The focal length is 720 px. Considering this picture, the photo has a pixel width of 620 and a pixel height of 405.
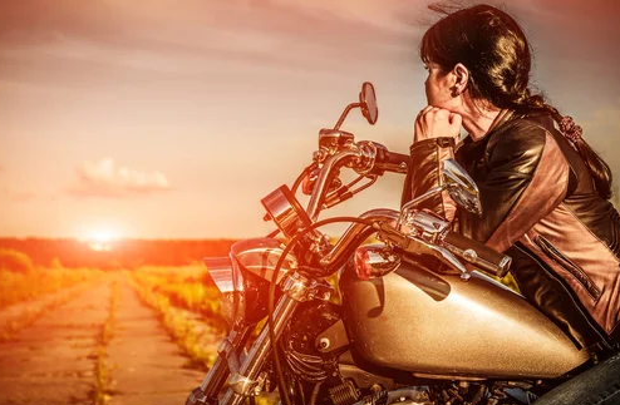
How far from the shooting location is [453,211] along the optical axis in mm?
2503

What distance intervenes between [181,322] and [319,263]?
8.62 metres

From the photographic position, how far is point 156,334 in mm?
10202

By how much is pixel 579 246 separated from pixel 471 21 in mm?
953

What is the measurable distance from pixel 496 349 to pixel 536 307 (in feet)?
0.76

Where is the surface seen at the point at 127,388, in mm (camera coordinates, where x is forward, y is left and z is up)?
(6434, 1651, -1679)

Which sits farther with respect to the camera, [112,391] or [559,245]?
[112,391]

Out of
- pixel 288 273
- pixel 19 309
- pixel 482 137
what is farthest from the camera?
pixel 19 309

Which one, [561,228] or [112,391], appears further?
[112,391]

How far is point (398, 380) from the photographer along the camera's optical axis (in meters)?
2.39

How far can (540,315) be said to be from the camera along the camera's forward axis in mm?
2328

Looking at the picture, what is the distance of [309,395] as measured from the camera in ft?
7.77

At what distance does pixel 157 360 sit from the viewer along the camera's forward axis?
25.7 feet

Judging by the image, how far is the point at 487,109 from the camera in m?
2.75

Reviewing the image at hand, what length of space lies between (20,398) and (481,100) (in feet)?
16.4

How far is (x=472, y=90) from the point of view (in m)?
2.75

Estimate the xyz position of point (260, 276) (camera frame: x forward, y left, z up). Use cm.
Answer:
(229, 16, -24)

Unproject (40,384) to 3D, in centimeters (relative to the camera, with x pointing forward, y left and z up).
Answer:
(660, 250, -169)

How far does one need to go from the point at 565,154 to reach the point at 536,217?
0.25 meters

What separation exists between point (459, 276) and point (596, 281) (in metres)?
0.47

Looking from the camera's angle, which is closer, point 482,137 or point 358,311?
point 358,311

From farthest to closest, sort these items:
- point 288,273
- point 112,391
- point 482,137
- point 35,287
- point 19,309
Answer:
1. point 35,287
2. point 19,309
3. point 112,391
4. point 482,137
5. point 288,273

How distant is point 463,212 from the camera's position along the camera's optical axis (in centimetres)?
235
